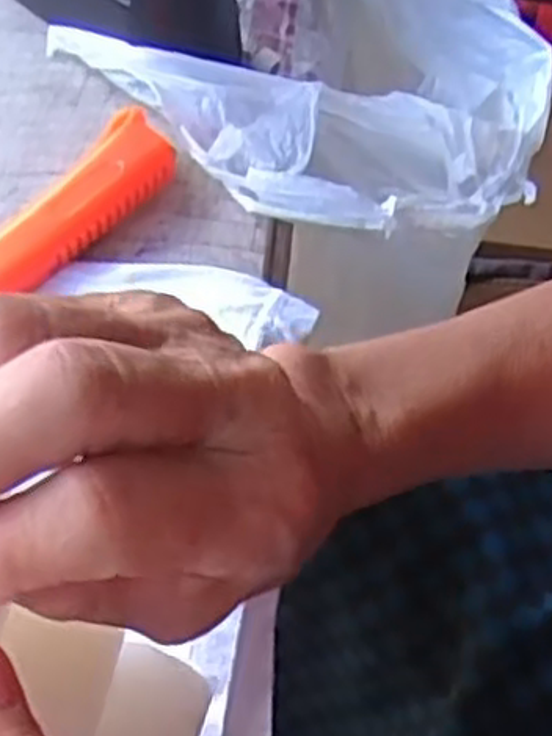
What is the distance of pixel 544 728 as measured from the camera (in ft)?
1.434

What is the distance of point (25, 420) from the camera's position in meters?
0.167

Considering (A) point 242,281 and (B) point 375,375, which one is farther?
(A) point 242,281

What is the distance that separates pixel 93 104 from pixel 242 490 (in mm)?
332

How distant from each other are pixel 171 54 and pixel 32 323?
0.304 meters

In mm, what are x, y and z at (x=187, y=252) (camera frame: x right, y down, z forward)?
(-36, -47, 413)

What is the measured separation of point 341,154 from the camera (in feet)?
1.541

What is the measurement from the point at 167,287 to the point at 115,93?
0.417ft

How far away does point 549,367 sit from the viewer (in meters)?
0.312

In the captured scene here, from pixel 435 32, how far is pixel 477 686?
0.356 meters

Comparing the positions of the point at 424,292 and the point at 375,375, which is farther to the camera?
the point at 424,292

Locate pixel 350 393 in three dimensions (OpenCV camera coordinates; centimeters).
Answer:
(2.1, 0.7, 27.7)

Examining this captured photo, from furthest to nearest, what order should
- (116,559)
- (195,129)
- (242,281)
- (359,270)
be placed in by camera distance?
(359,270) → (195,129) → (242,281) → (116,559)

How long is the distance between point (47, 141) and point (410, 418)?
260 mm

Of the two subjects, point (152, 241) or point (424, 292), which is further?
point (424, 292)

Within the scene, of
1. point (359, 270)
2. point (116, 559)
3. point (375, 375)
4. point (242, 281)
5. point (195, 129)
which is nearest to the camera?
point (116, 559)

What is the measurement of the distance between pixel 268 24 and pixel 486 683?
33.5 centimetres

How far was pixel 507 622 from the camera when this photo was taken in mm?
437

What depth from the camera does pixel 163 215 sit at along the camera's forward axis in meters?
0.427

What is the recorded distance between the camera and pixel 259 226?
0.425 metres

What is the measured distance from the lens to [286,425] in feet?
0.655

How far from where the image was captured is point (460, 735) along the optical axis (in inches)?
17.32

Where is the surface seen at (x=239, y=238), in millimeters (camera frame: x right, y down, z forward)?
(-15, -54, 422)
